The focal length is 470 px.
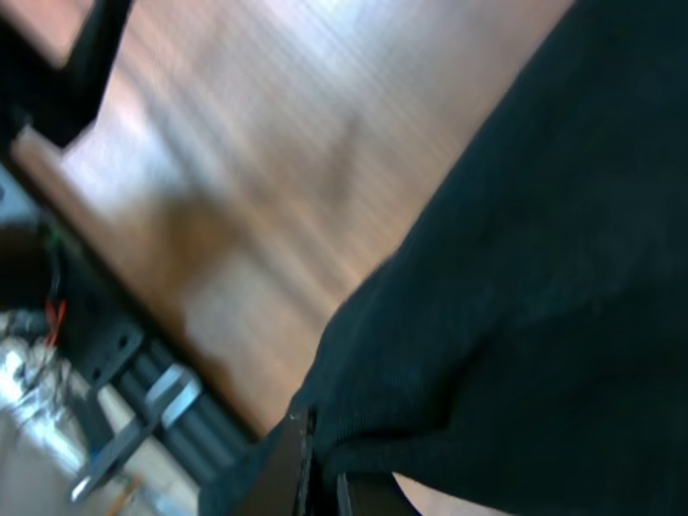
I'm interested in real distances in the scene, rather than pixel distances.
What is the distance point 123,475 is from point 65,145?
0.907ft

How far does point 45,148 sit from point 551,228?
0.353 meters

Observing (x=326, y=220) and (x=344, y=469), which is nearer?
(x=344, y=469)

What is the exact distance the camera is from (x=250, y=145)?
299 millimetres

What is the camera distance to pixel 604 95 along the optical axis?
0.236 meters

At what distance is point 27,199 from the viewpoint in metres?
0.323

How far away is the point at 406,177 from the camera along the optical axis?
277 mm

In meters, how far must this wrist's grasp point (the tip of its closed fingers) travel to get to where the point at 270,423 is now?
0.242

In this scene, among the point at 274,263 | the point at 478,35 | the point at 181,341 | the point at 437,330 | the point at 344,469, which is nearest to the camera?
the point at 344,469

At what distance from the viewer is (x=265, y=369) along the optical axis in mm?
315

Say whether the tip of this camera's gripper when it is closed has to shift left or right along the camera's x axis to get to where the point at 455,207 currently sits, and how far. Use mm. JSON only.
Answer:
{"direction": "right", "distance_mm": 60}

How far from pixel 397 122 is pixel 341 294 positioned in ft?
0.361

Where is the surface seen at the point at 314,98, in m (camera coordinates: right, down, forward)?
(-0.018, -0.098, 0.285)

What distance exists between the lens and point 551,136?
239 millimetres

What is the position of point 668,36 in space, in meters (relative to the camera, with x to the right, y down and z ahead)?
(0.158, -0.108, 0.229)

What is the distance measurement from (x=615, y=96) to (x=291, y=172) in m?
0.182

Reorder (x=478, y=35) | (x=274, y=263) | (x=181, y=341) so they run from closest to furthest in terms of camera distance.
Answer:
(x=478, y=35) → (x=274, y=263) → (x=181, y=341)

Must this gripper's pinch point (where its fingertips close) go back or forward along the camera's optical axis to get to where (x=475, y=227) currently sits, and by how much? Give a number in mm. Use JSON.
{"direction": "forward", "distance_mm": 145}

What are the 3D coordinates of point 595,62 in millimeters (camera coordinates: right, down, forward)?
(127, -99, 235)

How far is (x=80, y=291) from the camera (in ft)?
1.032

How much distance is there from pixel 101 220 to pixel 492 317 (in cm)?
27.8

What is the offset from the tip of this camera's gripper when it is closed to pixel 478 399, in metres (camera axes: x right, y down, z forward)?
(0.071, 0.037, 0.143)

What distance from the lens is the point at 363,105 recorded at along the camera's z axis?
27.8cm

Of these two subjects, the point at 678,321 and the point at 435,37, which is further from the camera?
the point at 435,37

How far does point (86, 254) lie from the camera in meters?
0.329

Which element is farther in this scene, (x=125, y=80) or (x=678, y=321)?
(x=125, y=80)

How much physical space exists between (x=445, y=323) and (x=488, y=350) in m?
0.027
